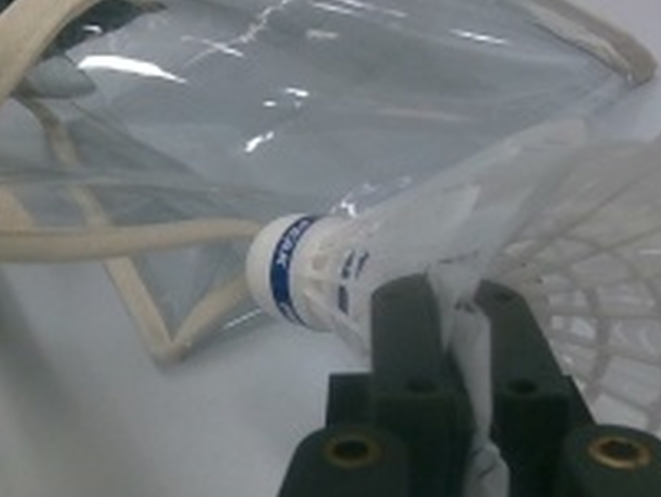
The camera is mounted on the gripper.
Along the camera's viewing axis, the white feathered shuttlecock at (600,248) is 15.4cm out.
The z-distance from the camera to point (291,340) is 27.6cm.
The estimated distance from the white feathered shuttlecock at (600,248) to point (531,488) is 9.2cm.
